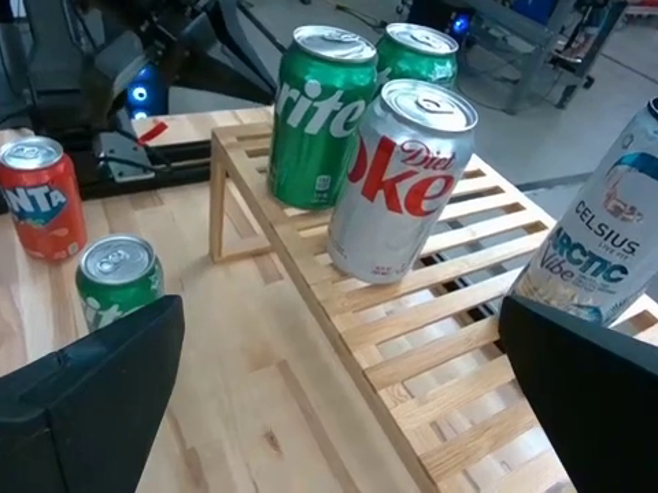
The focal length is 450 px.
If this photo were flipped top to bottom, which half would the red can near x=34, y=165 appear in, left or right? left
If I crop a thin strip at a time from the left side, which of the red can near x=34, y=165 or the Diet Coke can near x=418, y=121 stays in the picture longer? the Diet Coke can
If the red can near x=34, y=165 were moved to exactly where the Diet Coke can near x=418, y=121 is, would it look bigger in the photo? yes
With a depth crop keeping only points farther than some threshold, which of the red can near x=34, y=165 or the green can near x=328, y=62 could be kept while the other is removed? the red can
